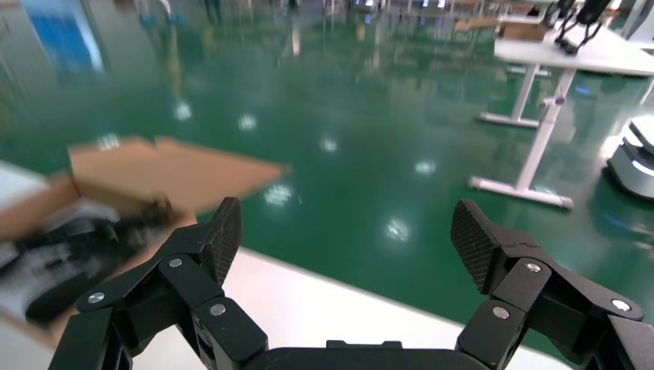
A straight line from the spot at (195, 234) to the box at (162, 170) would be 40.1 cm long.
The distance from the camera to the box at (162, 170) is 46.6 cm.
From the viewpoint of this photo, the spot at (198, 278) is 9.1 cm away.
